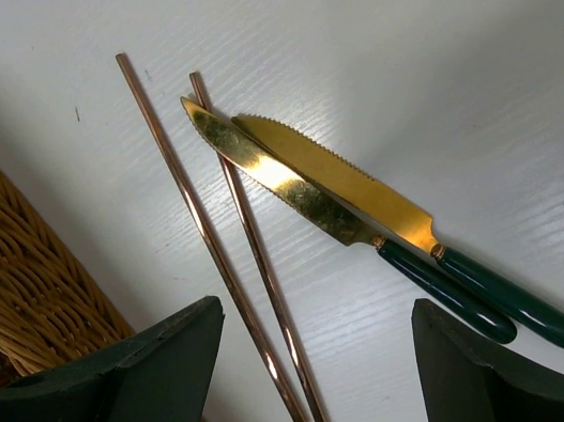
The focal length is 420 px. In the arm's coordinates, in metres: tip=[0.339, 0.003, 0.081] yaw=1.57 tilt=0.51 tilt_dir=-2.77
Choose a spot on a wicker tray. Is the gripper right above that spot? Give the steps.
Wicker tray: at (47, 315)
Going straight down, the gripper lands at: (347, 243)
Error right in the picture ≈ -0.152 m
Error up in the picture ≈ -0.039 m
Picture right, in the arm's axes = (cos(yaw), sin(yaw)) = (cos(1.57), sin(1.57)) = (0.001, 1.000)
Picture up, in the arm's axes = (-sin(yaw), cos(yaw)) = (-1.000, 0.001)
Move = error right × picture right + error up × picture up = -0.152 × (0.001, 1.000) + (-0.039) × (-1.000, 0.001) = (0.039, -0.152) m
Goal = tip + move = (0.339, 0.003) + (0.039, -0.152) = (0.378, -0.149) m
Distance to move = √(0.039² + (-0.152)²) = 0.157 m
Lined up (within 0.02 m)? 0.157 ≥ 0.02, so no
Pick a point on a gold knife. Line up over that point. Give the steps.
Gold knife: at (328, 214)
Going straight down, the gripper lands at: (347, 243)
Error right in the picture ≈ -0.009 m
Error up in the picture ≈ 0.015 m
Picture right, in the arm's axes = (cos(yaw), sin(yaw)) = (cos(1.57), sin(1.57)) = (0.001, 1.000)
Picture up, in the arm's axes = (-sin(yaw), cos(yaw)) = (-1.000, 0.001)
Move = error right × picture right + error up × picture up = -0.009 × (0.001, 1.000) + 0.015 × (-1.000, 0.001) = (-0.015, -0.009) m
Goal = tip + move = (0.339, 0.003) + (-0.015, -0.009) = (0.324, -0.006) m
Distance to move = √((-0.015)² + (-0.009)²) = 0.017 m
Lined up before the move (within 0.02 m)? 0.017 < 0.02, so yes
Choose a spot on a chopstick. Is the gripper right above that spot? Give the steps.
Chopstick: at (263, 346)
Going straight down, the gripper lands at: (347, 243)
Error right in the picture ≈ -0.048 m
Error up in the picture ≈ -0.068 m
Picture right, in the arm's axes = (cos(yaw), sin(yaw)) = (cos(1.57), sin(1.57)) = (0.001, 1.000)
Picture up, in the arm's axes = (-sin(yaw), cos(yaw)) = (-1.000, 0.001)
Move = error right × picture right + error up × picture up = -0.048 × (0.001, 1.000) + (-0.068) × (-1.000, 0.001) = (0.068, -0.048) m
Goal = tip + move = (0.339, 0.003) + (0.068, -0.048) = (0.407, -0.045) m
Distance to move = √(0.068² + (-0.048)²) = 0.083 m
Lined up (within 0.02 m)? 0.083 ≥ 0.02, so no
